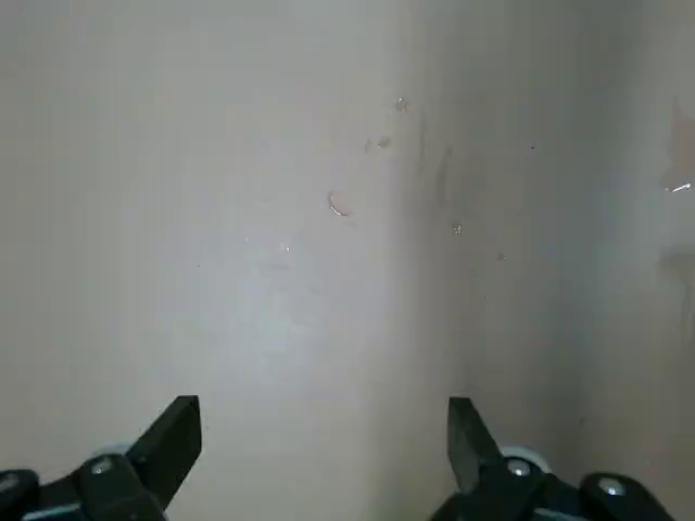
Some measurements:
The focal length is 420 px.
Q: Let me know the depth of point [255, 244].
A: About 0.570 metres.
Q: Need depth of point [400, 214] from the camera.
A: It's 0.559 metres away.
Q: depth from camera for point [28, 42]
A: The camera is 0.531 metres from point [28, 42].
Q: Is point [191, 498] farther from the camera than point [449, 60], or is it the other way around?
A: It would be point [191, 498].
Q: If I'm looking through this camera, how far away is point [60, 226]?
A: It's 0.571 metres away.
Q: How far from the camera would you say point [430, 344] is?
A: 0.589 metres or so.
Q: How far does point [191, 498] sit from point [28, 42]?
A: approx 0.670 metres
